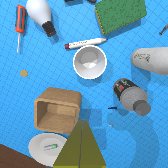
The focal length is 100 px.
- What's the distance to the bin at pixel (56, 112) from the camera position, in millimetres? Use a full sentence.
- The bin at pixel (56, 112) lies at roughly 351 mm from the camera.
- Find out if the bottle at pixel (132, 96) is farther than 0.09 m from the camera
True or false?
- true
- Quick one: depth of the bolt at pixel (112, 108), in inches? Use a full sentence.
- Looking through the camera, the bolt at pixel (112, 108) is about 13.1 in away.
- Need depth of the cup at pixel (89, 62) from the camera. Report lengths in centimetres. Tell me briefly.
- The cup at pixel (89, 62) sits 29.1 cm from the camera.
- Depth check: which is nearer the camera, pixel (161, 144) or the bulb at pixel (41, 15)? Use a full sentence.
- Of pixel (161, 144) and the bulb at pixel (41, 15), the one in front from the camera's view is the bulb at pixel (41, 15).
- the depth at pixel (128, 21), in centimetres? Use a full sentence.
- In this image, the depth of pixel (128, 21) is roughly 23.3 cm.
